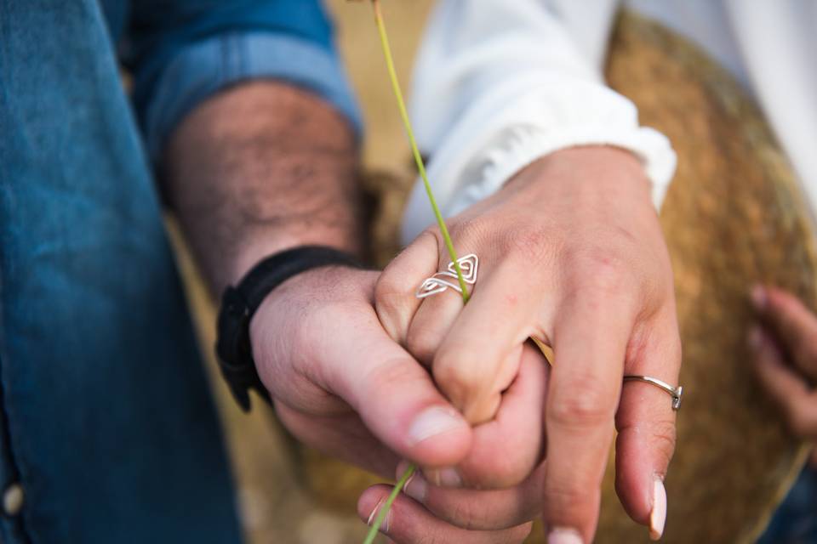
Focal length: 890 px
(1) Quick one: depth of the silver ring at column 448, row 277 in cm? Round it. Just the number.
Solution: 30
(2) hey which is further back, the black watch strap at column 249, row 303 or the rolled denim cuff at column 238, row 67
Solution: rolled denim cuff
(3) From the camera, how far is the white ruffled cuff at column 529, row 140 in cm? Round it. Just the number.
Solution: 36
